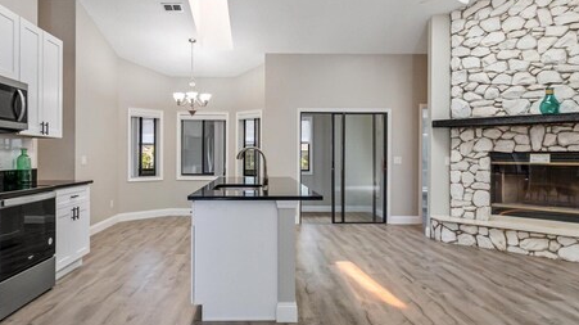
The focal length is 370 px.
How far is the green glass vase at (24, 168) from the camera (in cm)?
353.2
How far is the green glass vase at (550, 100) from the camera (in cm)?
447.3
